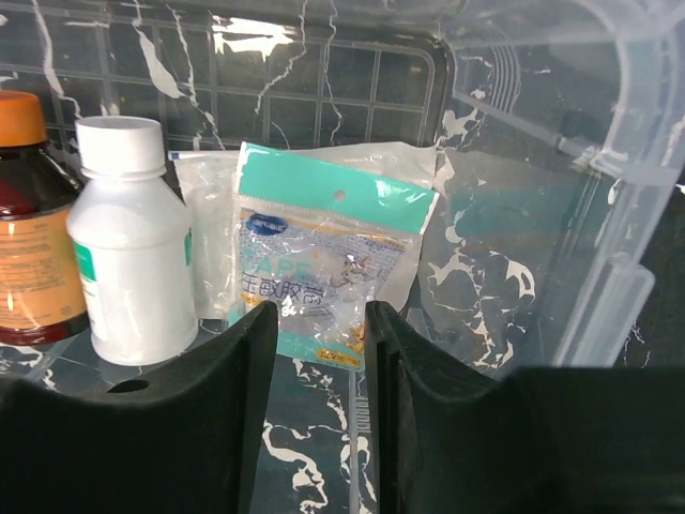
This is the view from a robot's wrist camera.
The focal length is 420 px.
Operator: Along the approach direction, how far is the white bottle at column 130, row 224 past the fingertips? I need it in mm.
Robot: 31 millimeters
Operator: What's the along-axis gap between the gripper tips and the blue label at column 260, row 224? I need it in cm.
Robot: 4.0 centimeters
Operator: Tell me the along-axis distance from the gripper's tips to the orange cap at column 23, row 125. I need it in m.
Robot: 0.055 meters
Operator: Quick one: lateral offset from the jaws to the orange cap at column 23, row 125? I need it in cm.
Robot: 10.8 centimeters left
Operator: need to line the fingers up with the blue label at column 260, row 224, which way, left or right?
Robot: left
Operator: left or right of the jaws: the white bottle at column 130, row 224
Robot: left
